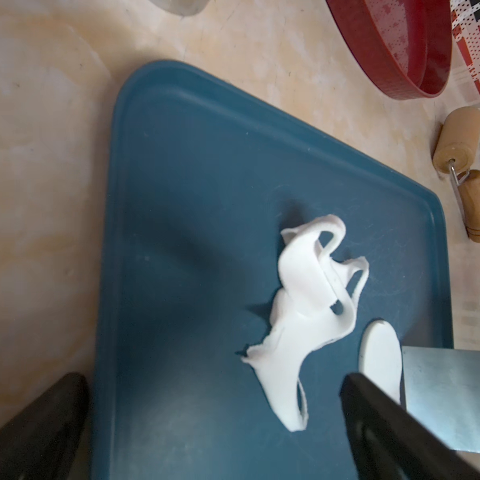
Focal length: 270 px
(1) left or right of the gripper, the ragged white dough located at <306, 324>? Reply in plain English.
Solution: Right!
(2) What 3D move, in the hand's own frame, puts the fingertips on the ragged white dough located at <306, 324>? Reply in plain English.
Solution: Move 5.6 cm to the right, 2.6 cm down and 5.7 cm forward.
